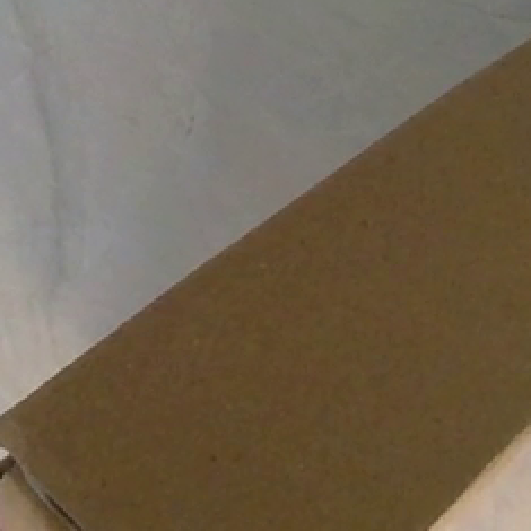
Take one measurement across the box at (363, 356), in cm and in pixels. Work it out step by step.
Actual size: about 4.0 cm
Edge pixels: (238, 244), (487, 467)
Apparent size = sqrt((487 - 238)^2 + (467 - 244)^2) = 334 px
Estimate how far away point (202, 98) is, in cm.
25.1
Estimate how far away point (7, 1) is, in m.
0.29
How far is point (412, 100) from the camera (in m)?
0.20
